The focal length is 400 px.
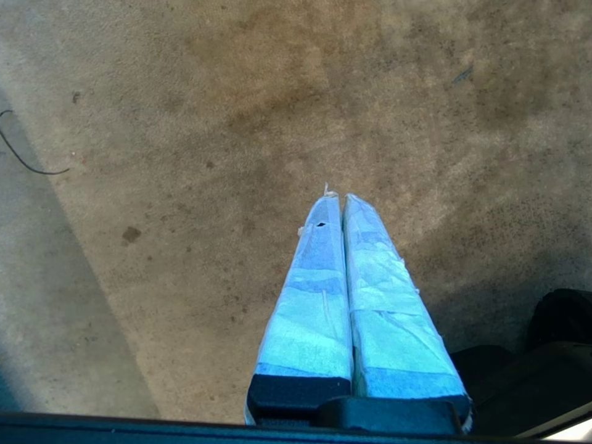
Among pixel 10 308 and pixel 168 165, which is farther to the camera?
pixel 10 308

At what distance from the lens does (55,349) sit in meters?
0.561

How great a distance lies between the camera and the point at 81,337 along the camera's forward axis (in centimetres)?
55.5

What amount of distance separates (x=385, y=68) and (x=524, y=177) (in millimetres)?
217

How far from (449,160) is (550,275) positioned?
208 millimetres

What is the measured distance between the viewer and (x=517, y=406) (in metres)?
0.318

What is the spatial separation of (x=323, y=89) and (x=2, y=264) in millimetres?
481

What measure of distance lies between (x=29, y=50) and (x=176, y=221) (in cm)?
25.7

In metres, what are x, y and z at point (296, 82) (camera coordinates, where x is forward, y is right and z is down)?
(0.468, 0.000, -0.163)

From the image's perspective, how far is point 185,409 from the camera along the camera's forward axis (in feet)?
1.887

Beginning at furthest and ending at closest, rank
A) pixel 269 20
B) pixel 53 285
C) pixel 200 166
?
pixel 53 285, pixel 200 166, pixel 269 20

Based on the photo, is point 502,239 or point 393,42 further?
point 502,239

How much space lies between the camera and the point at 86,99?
0.480m

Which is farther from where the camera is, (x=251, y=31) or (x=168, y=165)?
(x=168, y=165)

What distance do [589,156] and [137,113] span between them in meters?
0.548

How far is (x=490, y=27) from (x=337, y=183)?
245 millimetres

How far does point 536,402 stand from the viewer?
307mm

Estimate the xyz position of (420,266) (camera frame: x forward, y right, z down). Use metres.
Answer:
(0.516, 0.162, 0.059)

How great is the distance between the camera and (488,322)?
1.740 ft

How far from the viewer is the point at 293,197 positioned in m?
0.499

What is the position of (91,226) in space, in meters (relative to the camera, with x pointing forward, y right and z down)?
(0.516, -0.265, 0.005)

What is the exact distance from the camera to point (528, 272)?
20.16 inches

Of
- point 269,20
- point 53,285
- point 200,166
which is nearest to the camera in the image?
point 269,20
